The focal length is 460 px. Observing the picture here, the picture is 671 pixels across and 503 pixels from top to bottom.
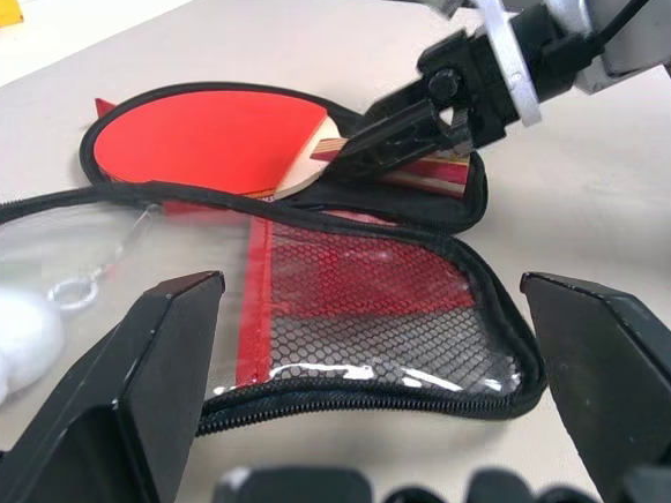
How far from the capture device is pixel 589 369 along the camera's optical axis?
0.255 ft

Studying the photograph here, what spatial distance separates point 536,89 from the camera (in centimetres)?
21.9

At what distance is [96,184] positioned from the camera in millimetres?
246

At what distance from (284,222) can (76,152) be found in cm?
18.2

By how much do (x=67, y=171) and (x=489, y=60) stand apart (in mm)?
256

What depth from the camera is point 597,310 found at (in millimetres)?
76

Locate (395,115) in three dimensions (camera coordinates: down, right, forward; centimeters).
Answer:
(-6.9, 3.1, 23.0)

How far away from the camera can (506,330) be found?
0.593 feet

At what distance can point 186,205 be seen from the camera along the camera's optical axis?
0.756 feet

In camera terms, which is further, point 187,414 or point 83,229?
point 83,229

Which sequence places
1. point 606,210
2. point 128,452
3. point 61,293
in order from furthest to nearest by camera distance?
point 606,210, point 61,293, point 128,452

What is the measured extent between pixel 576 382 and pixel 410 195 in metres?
0.186

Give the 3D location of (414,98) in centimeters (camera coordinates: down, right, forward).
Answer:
(-8.2, 4.2, 24.2)

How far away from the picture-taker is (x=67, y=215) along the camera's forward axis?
22.9 centimetres

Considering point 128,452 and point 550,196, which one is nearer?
point 128,452

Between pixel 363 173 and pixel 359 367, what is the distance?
0.127 metres

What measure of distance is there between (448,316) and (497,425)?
0.047 meters

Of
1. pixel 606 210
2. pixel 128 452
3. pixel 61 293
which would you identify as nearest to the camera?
pixel 128 452

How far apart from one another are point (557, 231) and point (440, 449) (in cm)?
16.3

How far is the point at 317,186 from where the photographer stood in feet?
0.863

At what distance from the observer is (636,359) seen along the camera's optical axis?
66mm

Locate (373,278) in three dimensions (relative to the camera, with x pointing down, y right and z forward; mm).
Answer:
(12, 17, 202)

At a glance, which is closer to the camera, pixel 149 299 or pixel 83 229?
pixel 149 299
